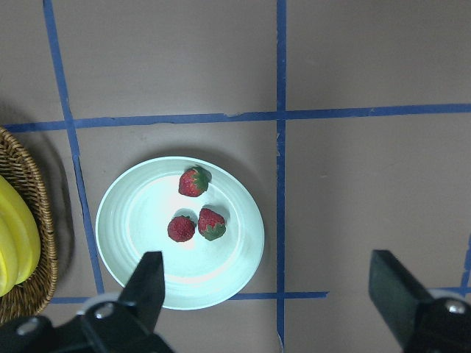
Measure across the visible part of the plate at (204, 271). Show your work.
Real span: about 19.7 cm
Edge pixels: (105, 192), (256, 270)
Span in the image = sqrt((256 - 105)^2 + (270 - 192)^2) = 170 px
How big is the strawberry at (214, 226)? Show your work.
Real span: about 3.2 cm
Edge pixels: (199, 219), (224, 232)
Span in the image = sqrt((224 - 199)^2 + (232 - 219)^2) = 28 px
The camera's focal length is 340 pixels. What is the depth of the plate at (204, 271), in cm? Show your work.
Depth = focal length * real span / span in the image = 340 * 19.7 / 170 = 39.4 cm
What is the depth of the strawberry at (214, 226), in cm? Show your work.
Depth = focal length * real span / span in the image = 340 * 3.2 / 28 = 38.9 cm
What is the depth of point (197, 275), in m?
0.44
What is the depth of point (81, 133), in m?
0.39
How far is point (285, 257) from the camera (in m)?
0.44
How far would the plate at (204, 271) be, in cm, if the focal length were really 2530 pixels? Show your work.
Depth = focal length * real span / span in the image = 2530 * 19.7 / 170 = 293.2 cm
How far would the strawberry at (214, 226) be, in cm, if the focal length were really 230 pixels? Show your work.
Depth = focal length * real span / span in the image = 230 * 3.2 / 28 = 26.3 cm
